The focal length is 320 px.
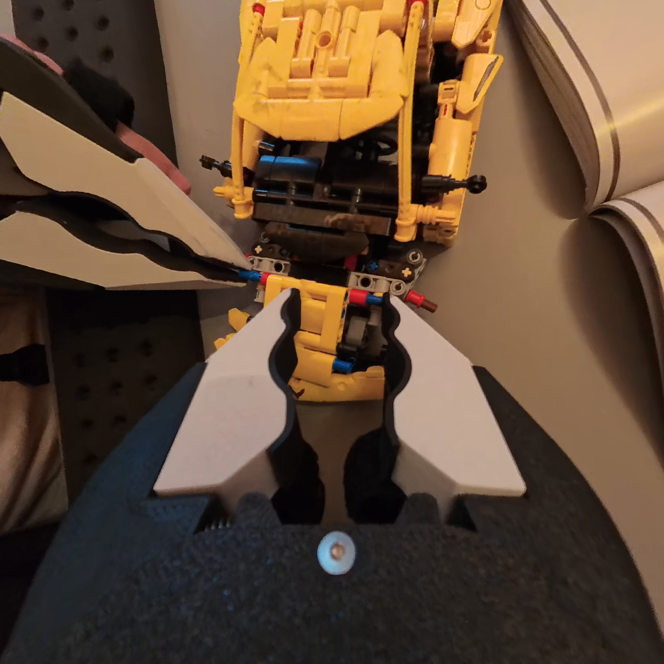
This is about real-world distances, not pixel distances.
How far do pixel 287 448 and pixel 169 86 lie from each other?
10.54 inches

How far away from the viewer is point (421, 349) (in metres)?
0.098

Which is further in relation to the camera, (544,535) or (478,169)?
(478,169)

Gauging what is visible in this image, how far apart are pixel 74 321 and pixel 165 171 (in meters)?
0.122

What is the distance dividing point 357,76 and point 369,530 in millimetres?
137

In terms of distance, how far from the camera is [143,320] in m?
0.205

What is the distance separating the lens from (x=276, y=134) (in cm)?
12.6

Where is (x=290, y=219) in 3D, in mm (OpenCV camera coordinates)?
(-19, -53, 151)

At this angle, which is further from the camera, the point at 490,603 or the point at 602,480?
the point at 602,480

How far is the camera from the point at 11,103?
116mm

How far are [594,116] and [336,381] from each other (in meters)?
0.154

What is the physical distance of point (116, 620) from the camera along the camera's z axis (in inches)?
1.74

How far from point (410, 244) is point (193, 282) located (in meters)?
0.113

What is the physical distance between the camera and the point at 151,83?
0.215 m

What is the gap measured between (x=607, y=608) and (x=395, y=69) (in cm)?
14.7

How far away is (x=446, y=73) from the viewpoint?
0.142 metres

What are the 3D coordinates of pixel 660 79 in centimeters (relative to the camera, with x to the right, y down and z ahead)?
(12.7, -9.8, 11.9)

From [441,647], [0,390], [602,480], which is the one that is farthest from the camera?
[0,390]

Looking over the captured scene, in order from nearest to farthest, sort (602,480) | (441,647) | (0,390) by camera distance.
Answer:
(441,647) < (602,480) < (0,390)

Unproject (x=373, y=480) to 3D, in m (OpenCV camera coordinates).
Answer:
(0.024, 0.084, 0.182)

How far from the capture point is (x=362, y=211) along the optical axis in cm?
14.2

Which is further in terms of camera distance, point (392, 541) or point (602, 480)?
point (602, 480)

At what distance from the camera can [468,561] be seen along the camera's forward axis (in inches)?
1.89
